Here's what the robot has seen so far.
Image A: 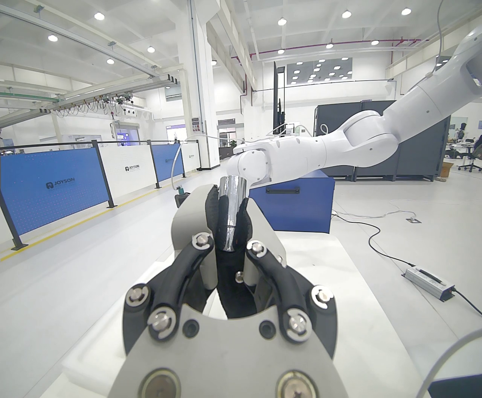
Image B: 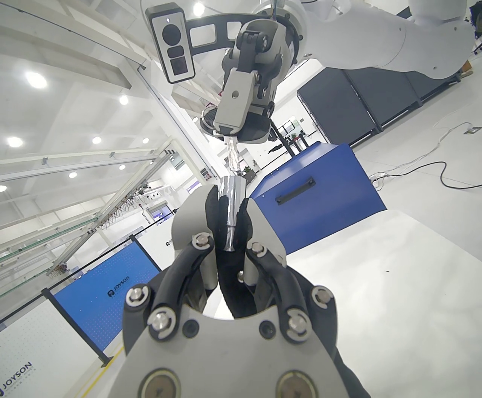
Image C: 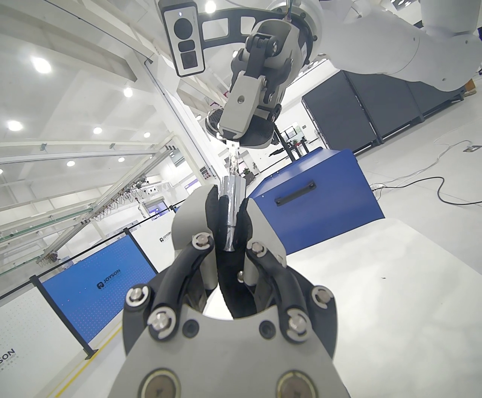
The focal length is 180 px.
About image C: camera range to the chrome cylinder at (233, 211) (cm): 12
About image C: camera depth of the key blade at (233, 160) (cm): 14
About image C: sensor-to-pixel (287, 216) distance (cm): 63
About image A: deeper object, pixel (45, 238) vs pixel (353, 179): pixel (353, 179)
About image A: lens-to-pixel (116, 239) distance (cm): 210
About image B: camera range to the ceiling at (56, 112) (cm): 345
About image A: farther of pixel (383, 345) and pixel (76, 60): pixel (76, 60)
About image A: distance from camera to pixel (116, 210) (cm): 314
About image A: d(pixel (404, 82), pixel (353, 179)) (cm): 511
